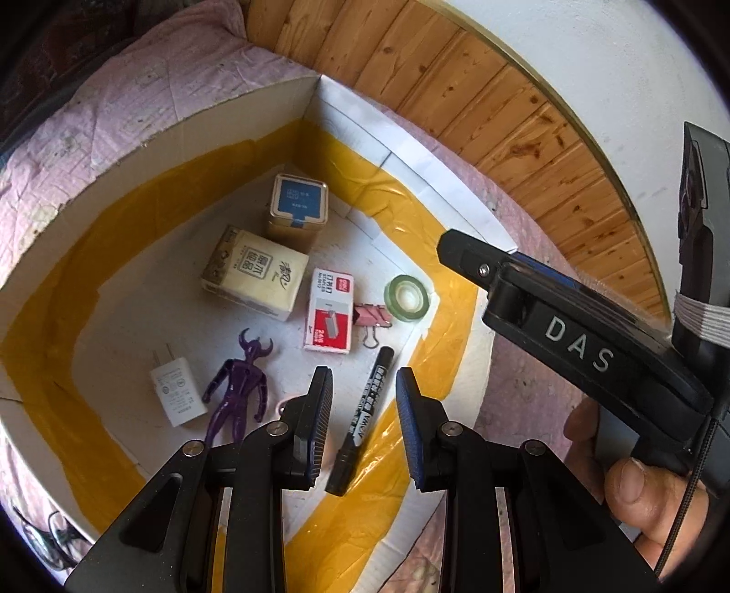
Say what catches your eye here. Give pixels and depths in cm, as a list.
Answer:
- white charger (177, 392): 15.2 cm
- white cardboard box (411, 151): 19.3 cm
- blue-lidded tin (298, 205): 20.7 cm
- red staple box (331, 310): 22.9 cm
- black marker (363, 418): 20.3 cm
- green tape roll (407, 299): 28.2 cm

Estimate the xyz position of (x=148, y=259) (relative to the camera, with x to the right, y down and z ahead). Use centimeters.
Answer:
(-16.4, -3.3, 17.1)

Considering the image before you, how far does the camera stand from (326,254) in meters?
0.26

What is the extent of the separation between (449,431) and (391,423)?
0.398ft

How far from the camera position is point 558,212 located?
45.8cm

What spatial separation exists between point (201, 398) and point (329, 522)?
0.396ft

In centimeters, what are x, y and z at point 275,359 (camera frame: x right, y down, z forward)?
(-6.7, 4.5, 21.1)

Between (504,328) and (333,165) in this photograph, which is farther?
(333,165)

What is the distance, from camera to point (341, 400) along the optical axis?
22.3 cm

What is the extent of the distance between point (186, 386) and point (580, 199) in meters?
0.66

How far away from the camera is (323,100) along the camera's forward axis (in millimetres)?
190

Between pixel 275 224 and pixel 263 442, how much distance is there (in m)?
0.17

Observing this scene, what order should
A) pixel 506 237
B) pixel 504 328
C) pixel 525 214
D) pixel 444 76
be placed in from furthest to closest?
pixel 525 214 > pixel 444 76 > pixel 506 237 > pixel 504 328

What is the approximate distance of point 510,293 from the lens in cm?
6.8

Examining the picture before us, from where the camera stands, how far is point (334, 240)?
0.890 ft

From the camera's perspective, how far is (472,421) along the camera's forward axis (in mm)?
126

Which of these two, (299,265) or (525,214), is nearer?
(299,265)

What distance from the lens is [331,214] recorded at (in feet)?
0.92
